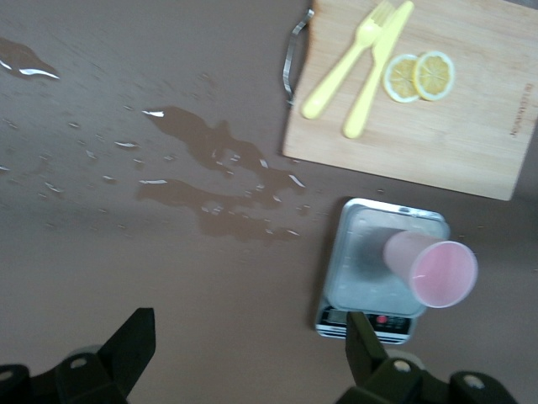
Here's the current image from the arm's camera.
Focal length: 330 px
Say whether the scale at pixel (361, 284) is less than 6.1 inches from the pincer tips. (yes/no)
no

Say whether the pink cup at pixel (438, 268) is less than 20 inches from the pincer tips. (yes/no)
yes

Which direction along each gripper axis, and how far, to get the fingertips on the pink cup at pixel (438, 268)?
right by 7.6 inches, down by 0.9 inches, forward by 7.4 inches

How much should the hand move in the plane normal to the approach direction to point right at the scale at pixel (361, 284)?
right by 5.1 inches, down by 2.6 inches

